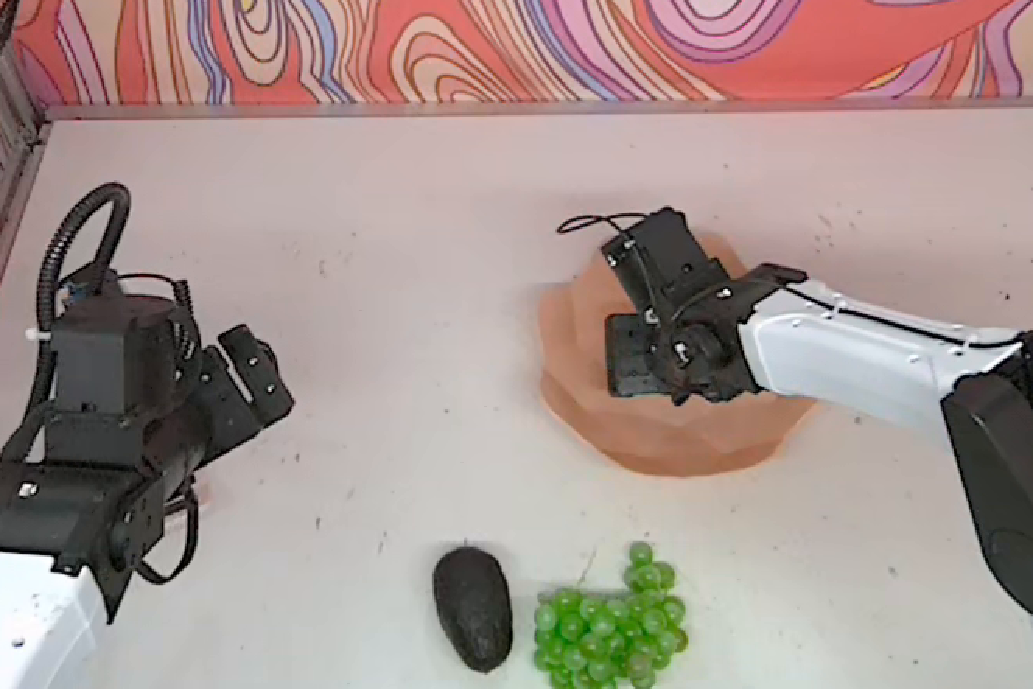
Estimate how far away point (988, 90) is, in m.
1.290
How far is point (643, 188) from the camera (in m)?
1.162
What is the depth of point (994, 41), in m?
1.233
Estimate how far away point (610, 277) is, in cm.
103.7
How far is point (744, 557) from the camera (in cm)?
91.9
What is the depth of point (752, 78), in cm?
125.7
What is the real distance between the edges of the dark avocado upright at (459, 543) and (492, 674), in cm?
9.8
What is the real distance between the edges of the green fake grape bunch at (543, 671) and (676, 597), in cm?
11.4
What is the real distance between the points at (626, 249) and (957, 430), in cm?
31.3
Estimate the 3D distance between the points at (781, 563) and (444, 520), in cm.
27.5
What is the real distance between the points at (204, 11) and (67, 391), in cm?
66.1
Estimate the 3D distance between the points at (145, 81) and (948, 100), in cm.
89.4
